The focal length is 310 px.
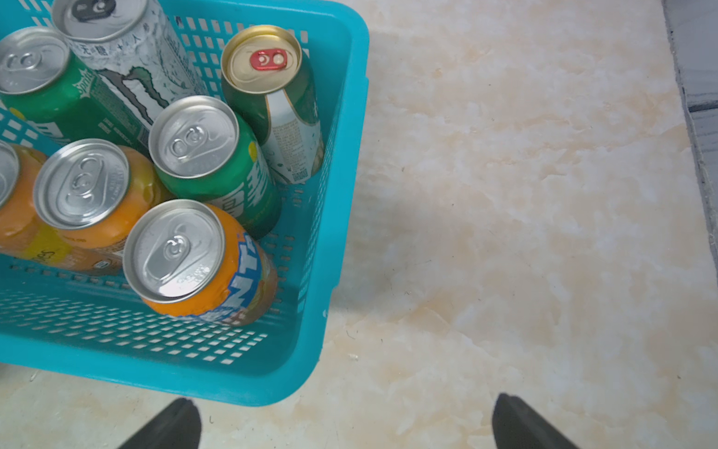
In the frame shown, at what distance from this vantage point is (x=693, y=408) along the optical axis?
0.25 m

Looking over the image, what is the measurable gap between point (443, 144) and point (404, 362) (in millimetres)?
196

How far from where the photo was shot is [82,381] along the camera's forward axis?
24.7 cm

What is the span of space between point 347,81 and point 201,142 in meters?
0.10

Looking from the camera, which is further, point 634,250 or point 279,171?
point 634,250

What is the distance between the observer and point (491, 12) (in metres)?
0.37

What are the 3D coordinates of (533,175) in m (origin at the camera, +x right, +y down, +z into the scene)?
(0.170, -0.044, 0.309)

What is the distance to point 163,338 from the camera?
0.19m

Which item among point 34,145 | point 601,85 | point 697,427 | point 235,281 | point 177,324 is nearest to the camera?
point 235,281

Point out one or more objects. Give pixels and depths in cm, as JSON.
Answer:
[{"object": "taller silver-white can", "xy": [125, 49], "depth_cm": 16.9}, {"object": "gold-topped green can", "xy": [270, 88], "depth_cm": 19.6}, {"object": "beige marbled desk", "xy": [509, 218], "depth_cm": 29.5}, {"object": "teal-blue perforated plastic basket", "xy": [246, 375], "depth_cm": 15.8}]

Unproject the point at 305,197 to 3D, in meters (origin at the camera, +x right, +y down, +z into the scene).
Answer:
(-0.051, -0.023, 0.292)

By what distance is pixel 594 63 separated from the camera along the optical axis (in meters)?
0.35

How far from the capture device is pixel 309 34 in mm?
243

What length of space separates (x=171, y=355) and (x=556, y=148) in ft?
1.19

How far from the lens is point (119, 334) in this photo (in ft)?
0.62

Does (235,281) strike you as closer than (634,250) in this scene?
Yes

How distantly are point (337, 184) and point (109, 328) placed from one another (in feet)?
0.57

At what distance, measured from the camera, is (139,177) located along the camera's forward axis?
6.99 inches
